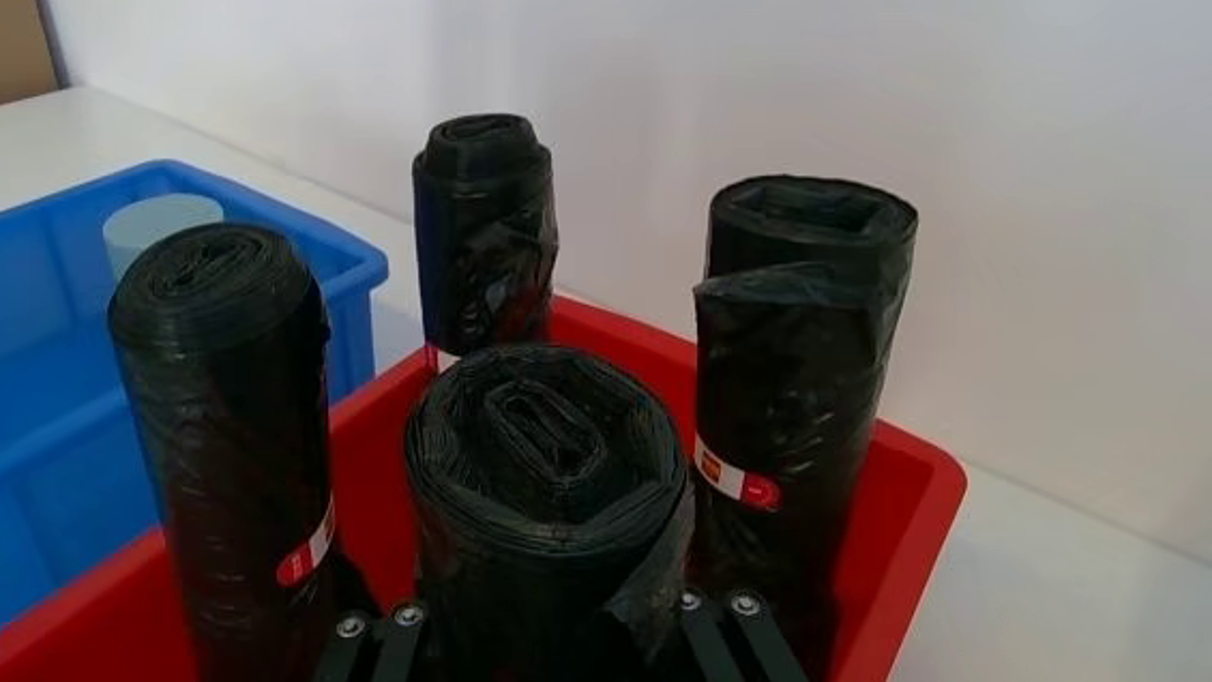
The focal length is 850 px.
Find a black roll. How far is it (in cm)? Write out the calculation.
Pixel: (548, 470)
Edges: (422, 554), (690, 521)
Span in the image = √((690 − 422)² + (554 − 521)²) = 270 px
Physical span ≈ 3.9 cm
Distance from the camera = focal length × physical span ÷ span in the image = 850 × 3.9 ÷ 270 = 12.3 cm
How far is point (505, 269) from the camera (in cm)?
23.8
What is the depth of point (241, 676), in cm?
20.9
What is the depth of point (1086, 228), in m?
0.294
